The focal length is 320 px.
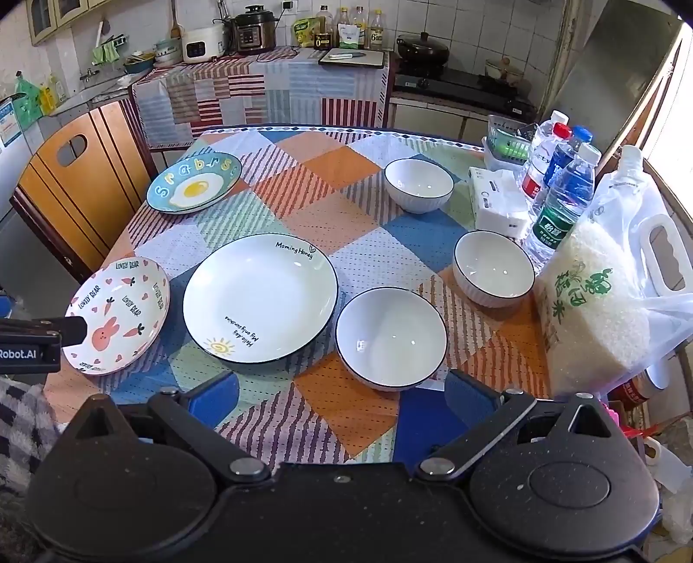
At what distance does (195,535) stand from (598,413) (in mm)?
100

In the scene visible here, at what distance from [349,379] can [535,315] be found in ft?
0.933

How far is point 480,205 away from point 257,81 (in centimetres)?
126.7

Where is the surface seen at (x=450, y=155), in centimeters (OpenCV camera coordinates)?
(25.1, -33.2, 65.7)

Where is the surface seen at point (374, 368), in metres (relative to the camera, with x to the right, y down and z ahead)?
(0.038, 0.076, 0.356)

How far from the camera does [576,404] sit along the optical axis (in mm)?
72

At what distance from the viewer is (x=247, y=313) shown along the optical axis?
40.4 centimetres

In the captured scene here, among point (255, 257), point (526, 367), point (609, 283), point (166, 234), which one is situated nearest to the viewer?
point (609, 283)

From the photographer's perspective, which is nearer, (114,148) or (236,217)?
(236,217)

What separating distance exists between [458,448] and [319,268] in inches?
14.82

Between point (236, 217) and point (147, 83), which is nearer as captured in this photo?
point (236, 217)

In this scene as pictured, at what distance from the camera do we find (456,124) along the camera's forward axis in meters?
1.269

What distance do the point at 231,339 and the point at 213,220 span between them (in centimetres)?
24.8

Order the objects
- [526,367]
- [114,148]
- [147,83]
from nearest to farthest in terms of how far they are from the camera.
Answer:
[526,367] < [114,148] < [147,83]

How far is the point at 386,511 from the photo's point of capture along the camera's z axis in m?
0.046

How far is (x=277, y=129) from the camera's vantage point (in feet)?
2.350

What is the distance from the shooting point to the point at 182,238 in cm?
49.3

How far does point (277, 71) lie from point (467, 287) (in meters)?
1.340

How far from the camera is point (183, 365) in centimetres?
36.7

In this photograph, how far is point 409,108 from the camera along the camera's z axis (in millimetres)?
1250

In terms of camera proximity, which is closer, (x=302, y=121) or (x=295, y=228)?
(x=295, y=228)

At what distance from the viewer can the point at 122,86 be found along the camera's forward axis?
1.179m

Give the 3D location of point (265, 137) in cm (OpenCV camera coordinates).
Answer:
(-18.0, -39.2, 69.2)
